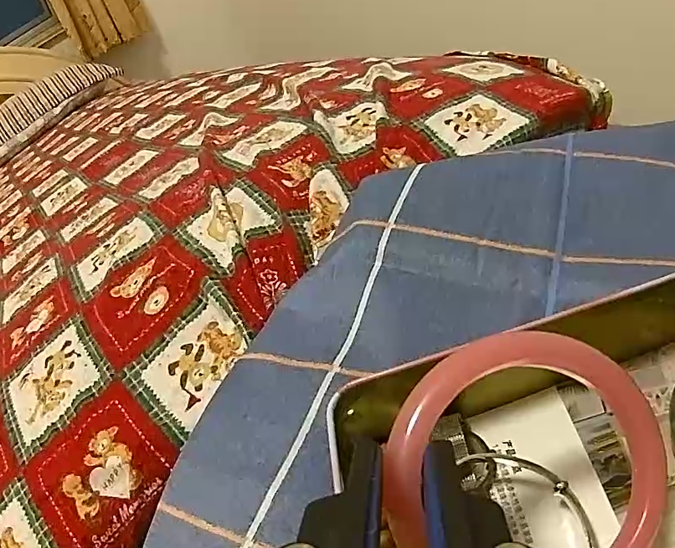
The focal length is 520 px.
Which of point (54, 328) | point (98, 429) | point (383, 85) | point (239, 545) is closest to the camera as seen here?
point (239, 545)

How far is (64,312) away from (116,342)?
3.47 inches

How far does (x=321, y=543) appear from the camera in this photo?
7.9cm

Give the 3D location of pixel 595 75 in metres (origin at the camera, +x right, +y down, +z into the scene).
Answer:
(0.695, -0.571, 1.226)

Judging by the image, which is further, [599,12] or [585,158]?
[599,12]

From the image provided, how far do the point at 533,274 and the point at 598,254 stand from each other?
0.038 m

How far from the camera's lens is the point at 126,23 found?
1807 millimetres

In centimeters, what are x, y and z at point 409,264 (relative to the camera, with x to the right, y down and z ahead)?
(3.7, -0.5, 26.5)

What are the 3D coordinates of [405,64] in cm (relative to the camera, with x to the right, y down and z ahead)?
(8.0, -26.6, 60.8)

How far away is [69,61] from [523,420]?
2098 mm

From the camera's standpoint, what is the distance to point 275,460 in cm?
20.7

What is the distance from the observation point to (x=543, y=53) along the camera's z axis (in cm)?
129.9

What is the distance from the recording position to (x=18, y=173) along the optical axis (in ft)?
3.702

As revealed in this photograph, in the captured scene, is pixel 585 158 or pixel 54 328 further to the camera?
pixel 54 328

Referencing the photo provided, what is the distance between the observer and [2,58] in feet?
5.106

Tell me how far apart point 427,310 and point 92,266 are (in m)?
0.309

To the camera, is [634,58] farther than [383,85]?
Yes

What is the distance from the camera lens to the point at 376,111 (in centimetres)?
43.3

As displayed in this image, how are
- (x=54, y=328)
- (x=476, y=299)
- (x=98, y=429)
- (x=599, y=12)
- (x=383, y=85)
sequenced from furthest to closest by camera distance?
(x=599, y=12), (x=383, y=85), (x=54, y=328), (x=98, y=429), (x=476, y=299)

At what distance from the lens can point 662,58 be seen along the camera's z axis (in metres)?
1.043

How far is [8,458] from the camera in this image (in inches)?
10.80

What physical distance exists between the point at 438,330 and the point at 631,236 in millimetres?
119

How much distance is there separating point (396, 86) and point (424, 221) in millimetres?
277
